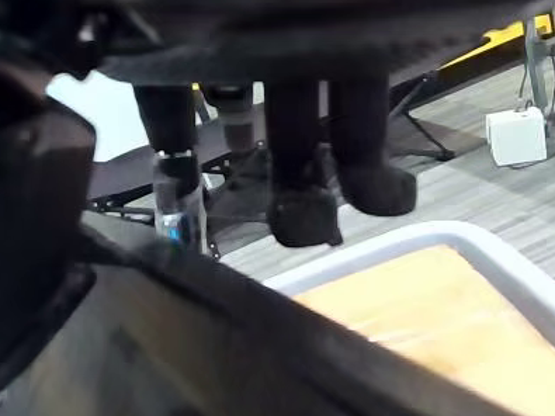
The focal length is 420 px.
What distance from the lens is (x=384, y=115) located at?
10.6cm

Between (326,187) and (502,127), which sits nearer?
(326,187)

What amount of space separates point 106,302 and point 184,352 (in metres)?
0.024

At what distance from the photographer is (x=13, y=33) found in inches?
1.89

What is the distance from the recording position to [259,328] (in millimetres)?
90

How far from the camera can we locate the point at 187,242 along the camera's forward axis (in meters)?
0.112

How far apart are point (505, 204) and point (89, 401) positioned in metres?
1.451

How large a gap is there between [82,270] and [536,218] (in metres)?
1.417

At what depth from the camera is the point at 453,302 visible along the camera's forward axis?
0.288 metres

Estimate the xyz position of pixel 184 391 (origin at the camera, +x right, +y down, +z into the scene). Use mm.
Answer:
(-22, 43, 104)

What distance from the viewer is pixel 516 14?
0.064m

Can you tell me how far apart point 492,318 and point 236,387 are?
221 mm

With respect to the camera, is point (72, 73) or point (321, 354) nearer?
point (72, 73)

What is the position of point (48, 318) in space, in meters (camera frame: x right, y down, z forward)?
(-0.034, 0.016, 0.061)

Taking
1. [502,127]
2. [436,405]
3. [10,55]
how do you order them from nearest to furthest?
[10,55] → [436,405] → [502,127]

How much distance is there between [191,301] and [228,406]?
26 millimetres

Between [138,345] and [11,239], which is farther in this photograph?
[138,345]

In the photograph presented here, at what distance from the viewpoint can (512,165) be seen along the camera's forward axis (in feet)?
5.055

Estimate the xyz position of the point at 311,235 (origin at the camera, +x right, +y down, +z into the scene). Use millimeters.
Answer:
(8, 7, 113)

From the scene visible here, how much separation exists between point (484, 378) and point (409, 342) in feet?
0.135

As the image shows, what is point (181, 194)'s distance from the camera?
0.119 metres

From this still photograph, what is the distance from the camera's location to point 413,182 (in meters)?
0.120

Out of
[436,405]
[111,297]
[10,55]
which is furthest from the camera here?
[111,297]
